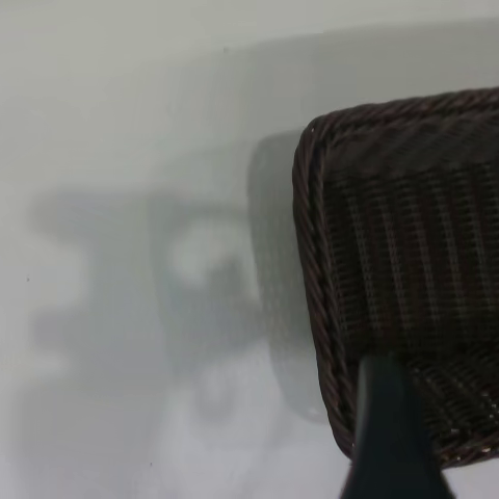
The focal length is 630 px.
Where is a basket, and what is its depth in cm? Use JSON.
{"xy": [445, 270], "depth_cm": 44.0}
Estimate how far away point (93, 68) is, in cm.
42.0
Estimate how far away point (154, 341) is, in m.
0.421
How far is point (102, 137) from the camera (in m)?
0.420
